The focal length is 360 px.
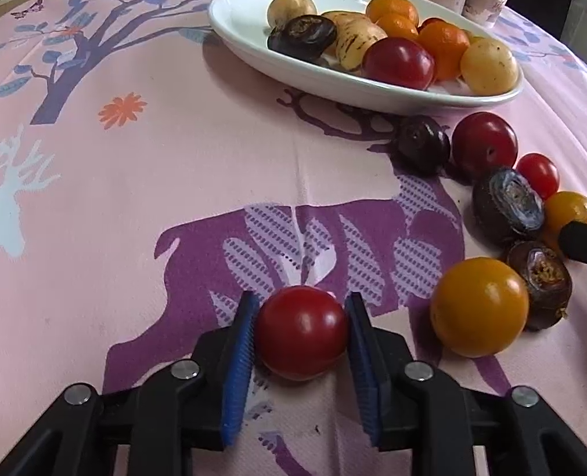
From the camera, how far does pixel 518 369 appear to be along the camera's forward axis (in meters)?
0.121

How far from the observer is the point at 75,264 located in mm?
133

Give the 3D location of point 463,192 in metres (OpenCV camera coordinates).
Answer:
(0.092, -0.024, 0.177)

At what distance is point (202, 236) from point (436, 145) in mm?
120

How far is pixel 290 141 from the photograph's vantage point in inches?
7.33

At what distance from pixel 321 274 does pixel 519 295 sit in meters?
0.077

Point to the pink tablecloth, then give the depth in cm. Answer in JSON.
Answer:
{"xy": [74, 193], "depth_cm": 15.4}

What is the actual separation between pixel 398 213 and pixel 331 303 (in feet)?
0.239

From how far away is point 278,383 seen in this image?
0.116 meters

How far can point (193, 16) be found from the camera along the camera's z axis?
285 mm

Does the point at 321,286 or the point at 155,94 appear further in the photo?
the point at 155,94

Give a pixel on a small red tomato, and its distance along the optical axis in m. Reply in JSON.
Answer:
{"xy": [300, 331], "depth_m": 0.103}

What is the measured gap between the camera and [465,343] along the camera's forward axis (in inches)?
4.18

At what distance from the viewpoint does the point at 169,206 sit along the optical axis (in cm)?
15.5

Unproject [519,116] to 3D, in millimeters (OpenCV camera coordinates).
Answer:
(185, -96, 236)

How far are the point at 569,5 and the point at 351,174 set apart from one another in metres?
1.666

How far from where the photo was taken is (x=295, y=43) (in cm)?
20.3

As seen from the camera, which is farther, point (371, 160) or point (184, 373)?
point (371, 160)

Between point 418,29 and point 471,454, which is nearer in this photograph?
point 471,454
